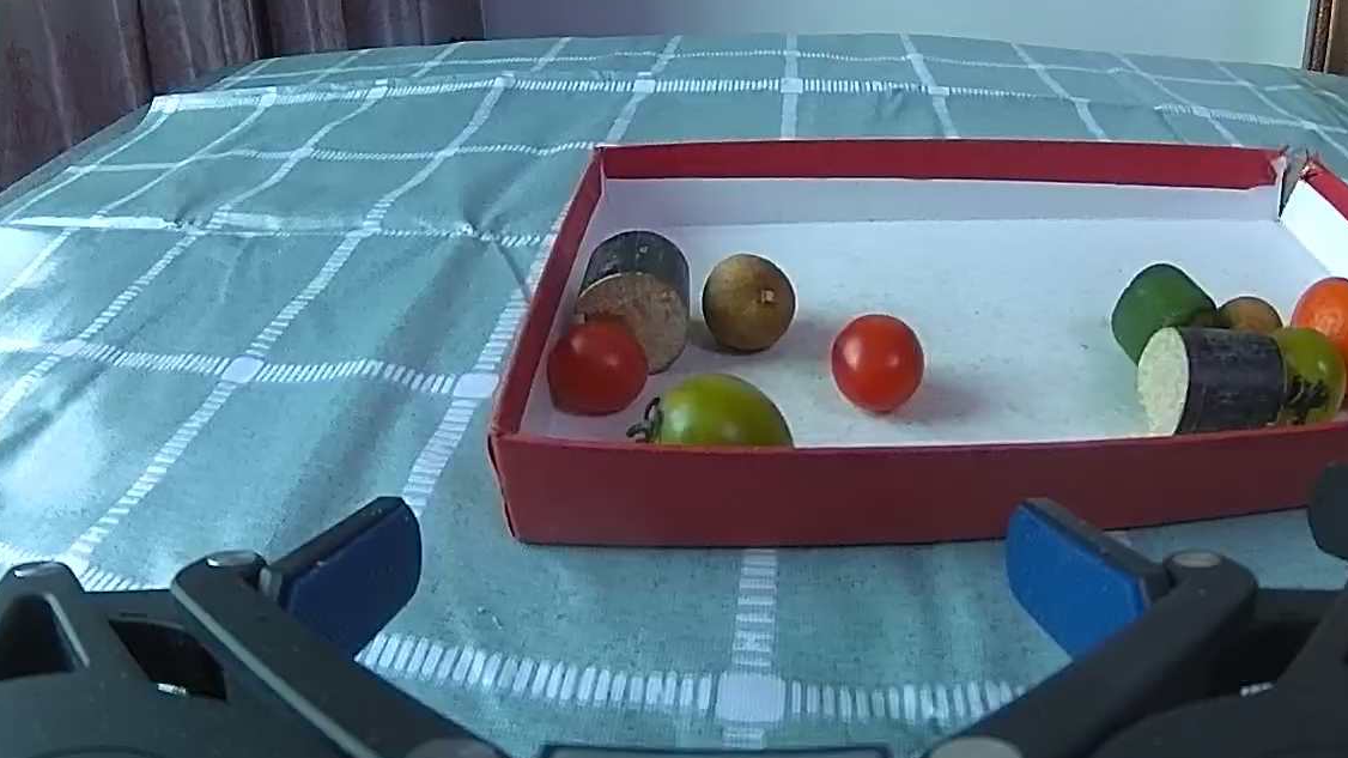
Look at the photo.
Is the red-rimmed white tray nearer the camera than the green tomato at column 711, row 408, or is it the reverse?
A) the red-rimmed white tray
B) the green tomato
B
Give the 3D distance separating the small brown fruit at column 744, row 295 and the red-rimmed white tray at column 1003, row 252.
A) 4.9 inches
B) 10.4 inches
A
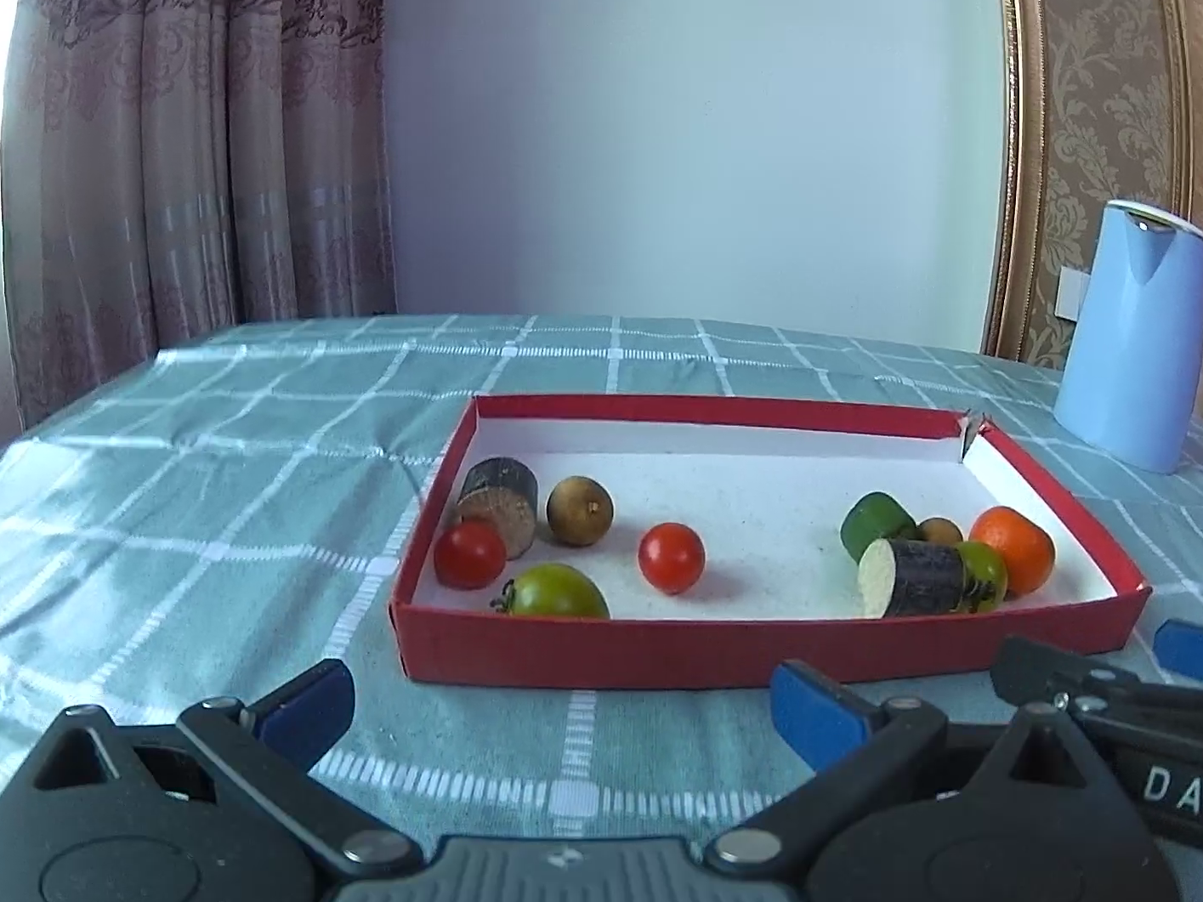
Is the red-rimmed white tray nearer the camera than the small brown fruit at column 579, row 507, or is it the reverse?
A) the small brown fruit
B) the red-rimmed white tray
A
Give the 3D distance separating the red-rimmed white tray at column 763, row 477 and the small brown fruit at column 579, row 507.
A) 2.2 inches
B) 3.3 inches
C) 4.9 inches
C
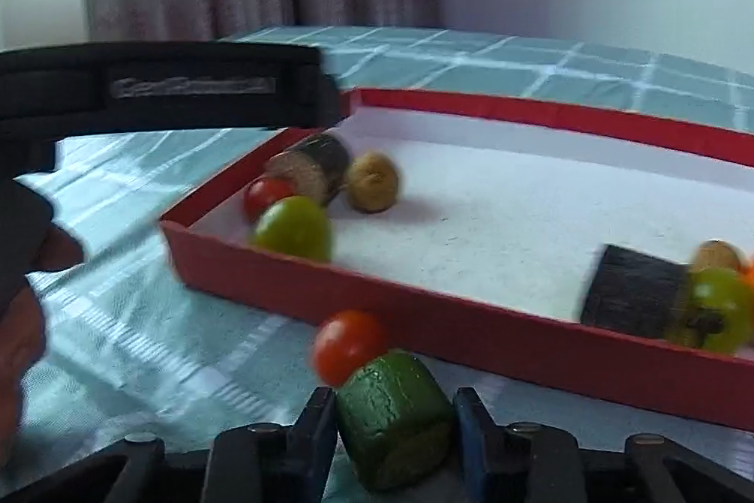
Is the green chunk nearer the camera than the green tomato at column 297, row 229, or is it the reverse?
A) the green chunk
B) the green tomato
A
Give the 3D distance separating the tray at column 476, row 269 and the green chunk at column 398, row 422.
A) 4.9 inches
B) 3.0 inches
A
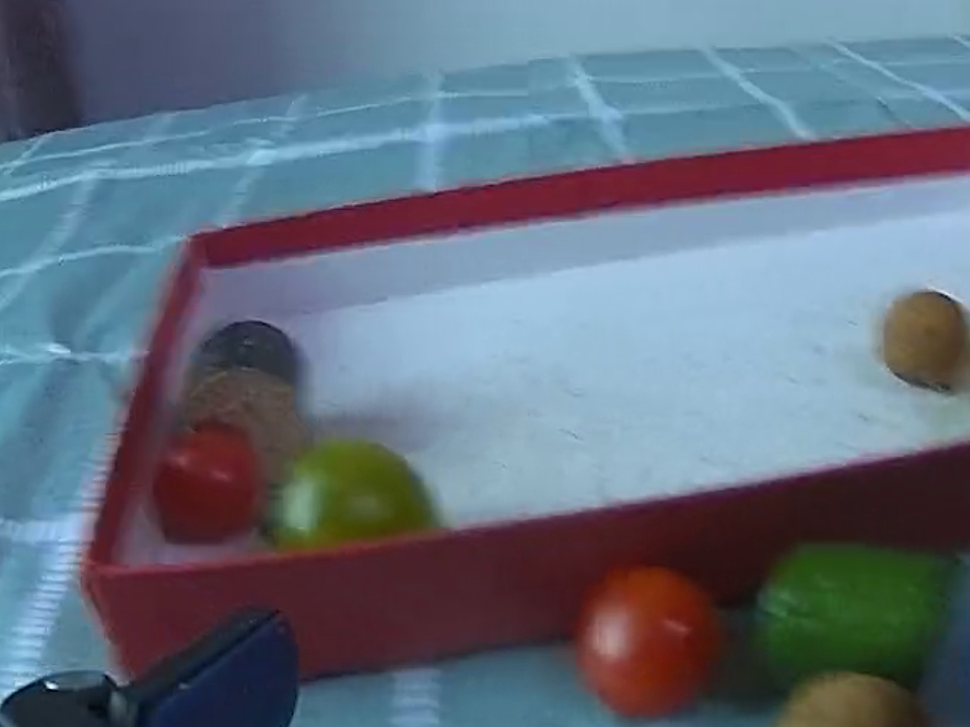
Is the red tomato at column 649, row 626 nearer the camera than the red-rimmed tray, or is it the reverse?
A) the red-rimmed tray
B) the red tomato
B
Give the 3D distance separating the red-rimmed tray at column 615, row 360 and the red tomato at column 649, row 626.
A) 5.4 inches
B) 2.5 inches
A
